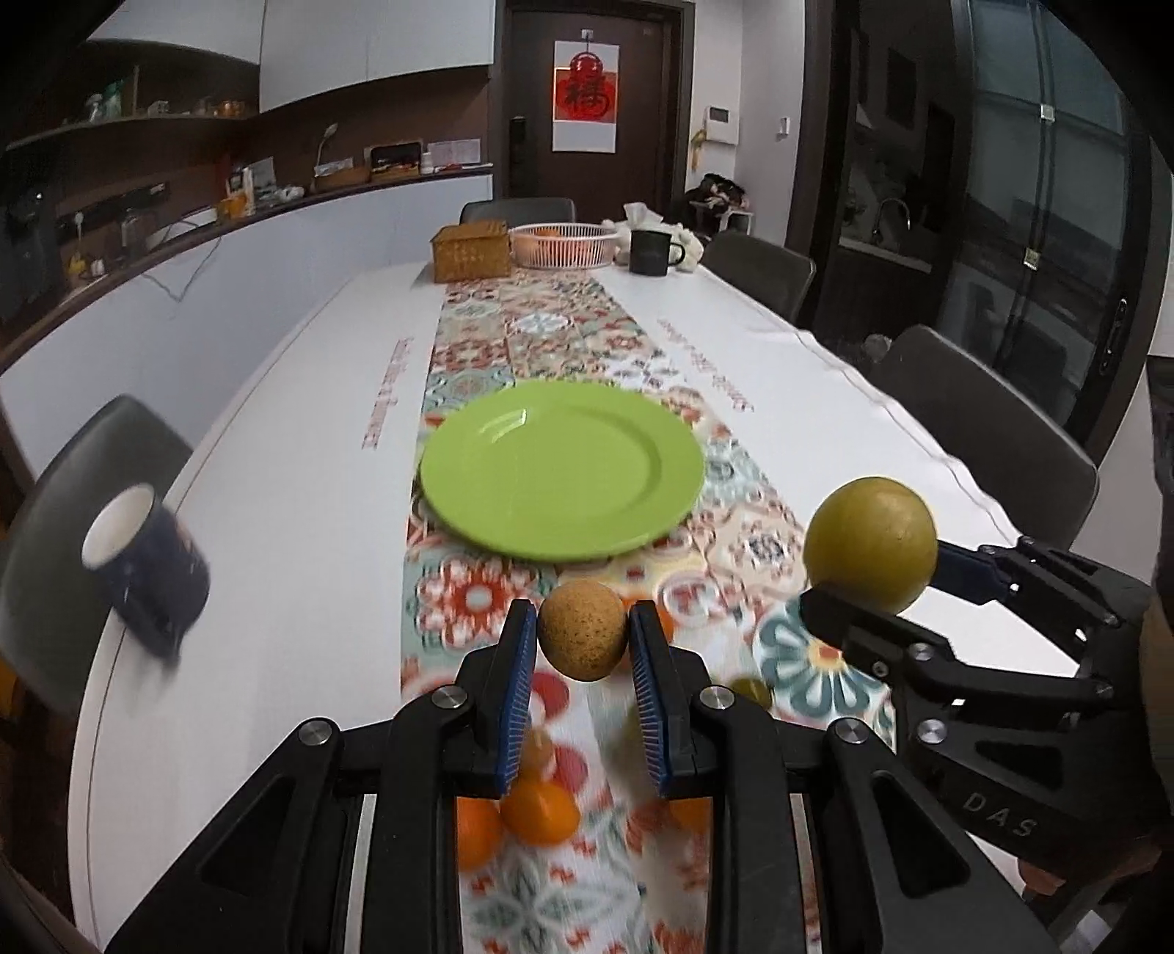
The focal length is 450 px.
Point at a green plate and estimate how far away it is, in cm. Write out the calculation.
Pixel: (556, 472)
Opposite edges: (421, 461), (701, 481)
Apparent span = √((701 − 421)² + (481 − 461)²) = 281 px
True span ≈ 21.2 cm
Distance = focal length × true span / apparent span = 450 × 21.2 / 281 = 34.0 cm
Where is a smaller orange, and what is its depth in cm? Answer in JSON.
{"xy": [540, 813], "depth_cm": 15.3}
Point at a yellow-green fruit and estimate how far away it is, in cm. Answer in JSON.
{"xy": [870, 541], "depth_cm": 12.3}
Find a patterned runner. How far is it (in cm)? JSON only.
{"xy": [625, 886], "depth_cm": 14.6}
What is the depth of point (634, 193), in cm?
203.2
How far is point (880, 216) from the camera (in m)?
1.958
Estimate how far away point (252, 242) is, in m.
1.063
